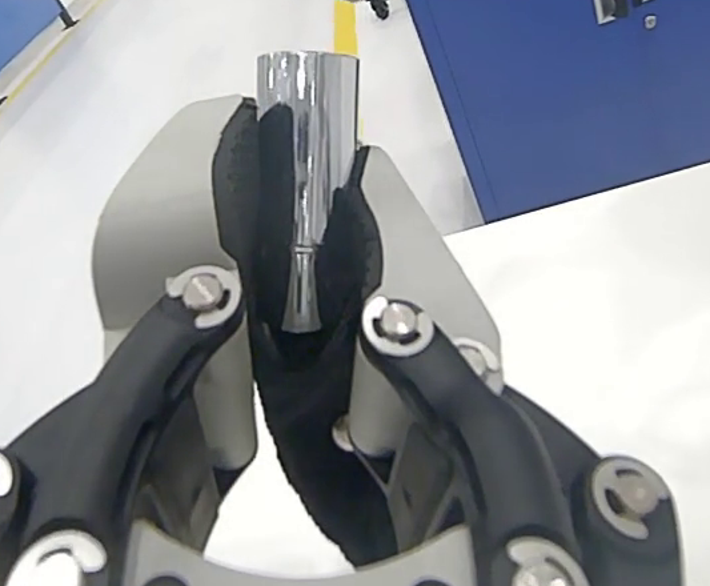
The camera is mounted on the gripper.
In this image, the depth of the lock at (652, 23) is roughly 96.0cm.
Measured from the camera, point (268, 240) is 10.6cm away.
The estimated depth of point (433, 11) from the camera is 94.6cm.
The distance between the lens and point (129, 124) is 269.4cm.
